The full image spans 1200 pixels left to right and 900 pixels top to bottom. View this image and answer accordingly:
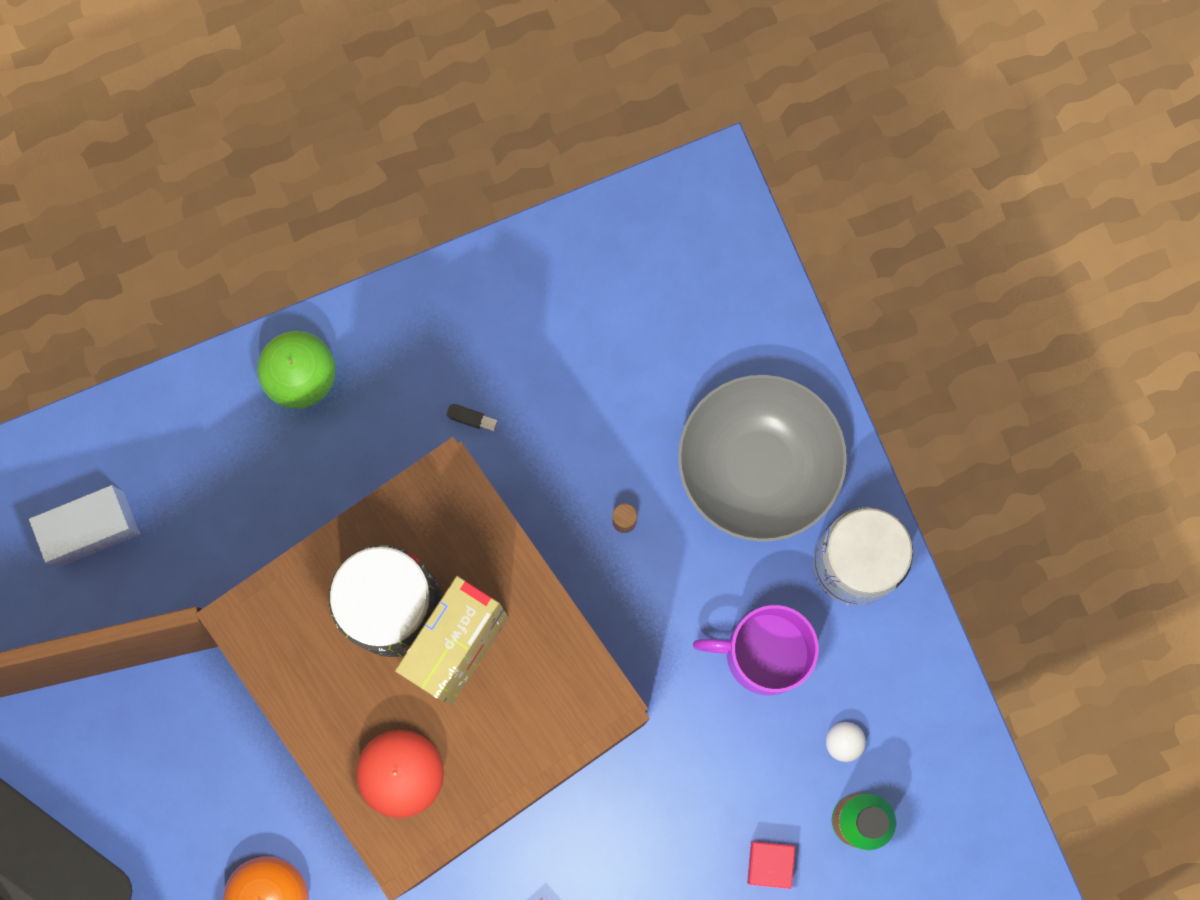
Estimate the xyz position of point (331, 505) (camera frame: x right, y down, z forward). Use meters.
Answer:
(-0.276, 0.057, 2.288)

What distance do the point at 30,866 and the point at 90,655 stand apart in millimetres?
298

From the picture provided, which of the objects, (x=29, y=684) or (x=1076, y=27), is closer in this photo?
(x=29, y=684)

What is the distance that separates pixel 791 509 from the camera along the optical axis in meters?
2.27

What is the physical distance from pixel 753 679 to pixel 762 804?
0.413ft

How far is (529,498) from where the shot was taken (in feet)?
7.51

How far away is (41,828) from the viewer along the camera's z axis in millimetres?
2233

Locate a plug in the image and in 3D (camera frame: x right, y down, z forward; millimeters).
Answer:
(470,417), at (-133, -33, 2289)

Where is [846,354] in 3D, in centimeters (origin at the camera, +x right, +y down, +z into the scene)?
(35.7, -13.9, 322.4)

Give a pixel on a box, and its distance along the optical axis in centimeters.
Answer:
(453, 641), 180.9 centimeters

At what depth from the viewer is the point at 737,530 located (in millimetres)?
2246

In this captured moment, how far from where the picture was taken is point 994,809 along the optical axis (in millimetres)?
2242

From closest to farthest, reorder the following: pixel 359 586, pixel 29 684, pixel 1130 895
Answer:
pixel 359 586 < pixel 29 684 < pixel 1130 895

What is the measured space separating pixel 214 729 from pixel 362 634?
0.46 metres

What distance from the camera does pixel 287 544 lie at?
2283 mm

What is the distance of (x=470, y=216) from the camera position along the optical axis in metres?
3.26

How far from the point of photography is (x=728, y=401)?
2.28 m

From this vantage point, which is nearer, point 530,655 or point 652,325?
point 530,655

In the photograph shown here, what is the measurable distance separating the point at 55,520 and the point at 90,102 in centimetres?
122.1
